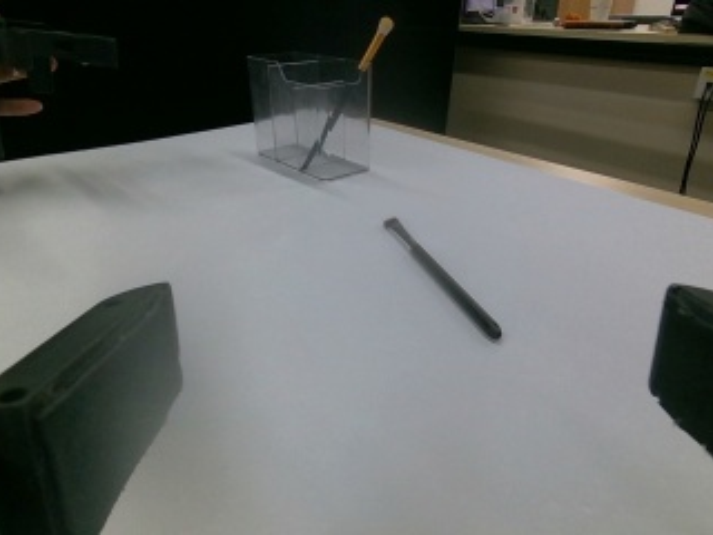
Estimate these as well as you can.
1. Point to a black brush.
[442, 277]
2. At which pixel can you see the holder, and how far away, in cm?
[310, 112], 43.4 centimetres
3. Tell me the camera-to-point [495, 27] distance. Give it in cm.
151.8 centimetres
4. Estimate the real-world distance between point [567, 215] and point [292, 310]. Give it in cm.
23.6 centimetres
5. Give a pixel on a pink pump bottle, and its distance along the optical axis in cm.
No pink pump bottle in view, so I can't say.
